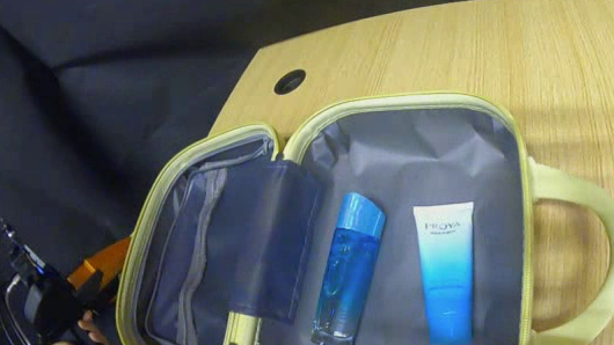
| farther item, the surface at x=344, y=274 vs the surface at x=312, y=111 | the surface at x=312, y=111 |
| the surface at x=495, y=203/the surface at x=418, y=81 farther from lens | the surface at x=418, y=81 |
| the surface at x=312, y=111 to the surface at x=418, y=81 straight line | 151 mm |
| lens-to-surface at x=154, y=273 distance | 437 mm |
